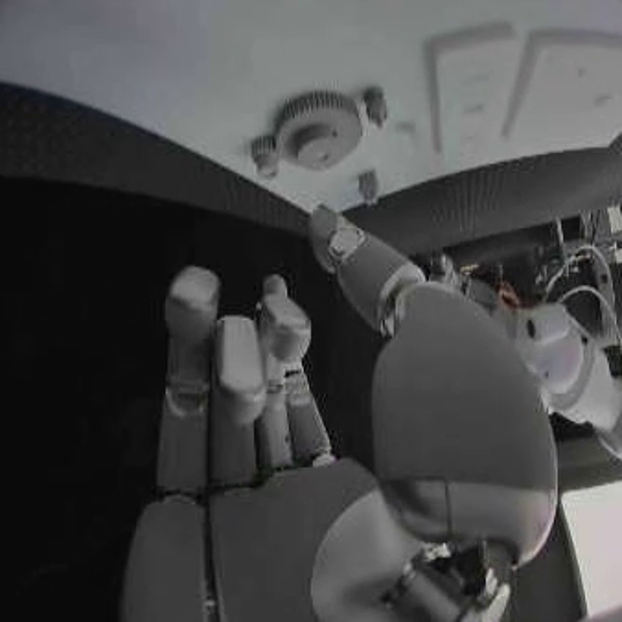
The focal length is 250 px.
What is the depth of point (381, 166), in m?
0.222
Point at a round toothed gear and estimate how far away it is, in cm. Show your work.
Location: (322, 127)
Endpoints: (319, 92), (319, 170)
Size in pixels = 170 - 92 = 78 px
True size ~ 4.6 cm
Depth = focal length * true size / size in pixels = 250 * 4.6 / 78 = 14.7 cm
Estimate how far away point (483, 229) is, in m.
0.505
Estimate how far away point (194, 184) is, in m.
0.190
